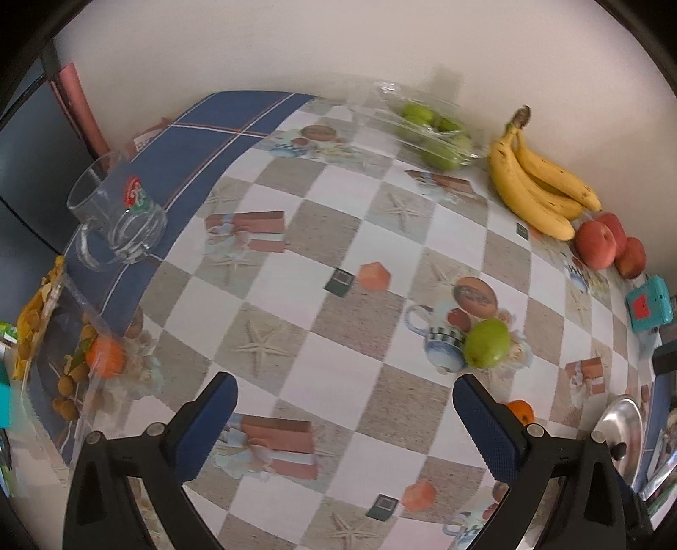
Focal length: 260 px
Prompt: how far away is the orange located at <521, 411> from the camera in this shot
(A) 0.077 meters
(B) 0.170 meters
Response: (B) 0.170 meters

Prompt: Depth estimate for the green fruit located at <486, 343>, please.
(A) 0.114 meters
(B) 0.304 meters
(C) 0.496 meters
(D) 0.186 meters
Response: (D) 0.186 meters

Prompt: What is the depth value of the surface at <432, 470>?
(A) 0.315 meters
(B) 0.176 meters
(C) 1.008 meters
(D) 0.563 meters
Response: (B) 0.176 meters

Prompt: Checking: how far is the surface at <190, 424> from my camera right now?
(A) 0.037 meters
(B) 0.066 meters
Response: (B) 0.066 meters

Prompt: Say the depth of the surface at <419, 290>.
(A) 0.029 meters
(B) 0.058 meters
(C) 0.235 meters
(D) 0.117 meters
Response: (C) 0.235 meters

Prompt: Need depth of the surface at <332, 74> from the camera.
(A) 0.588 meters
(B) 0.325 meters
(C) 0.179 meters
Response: (B) 0.325 meters

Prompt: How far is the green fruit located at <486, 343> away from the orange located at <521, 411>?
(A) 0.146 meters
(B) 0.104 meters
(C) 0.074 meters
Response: (C) 0.074 meters

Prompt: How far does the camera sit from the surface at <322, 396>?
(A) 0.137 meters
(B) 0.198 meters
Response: (B) 0.198 meters

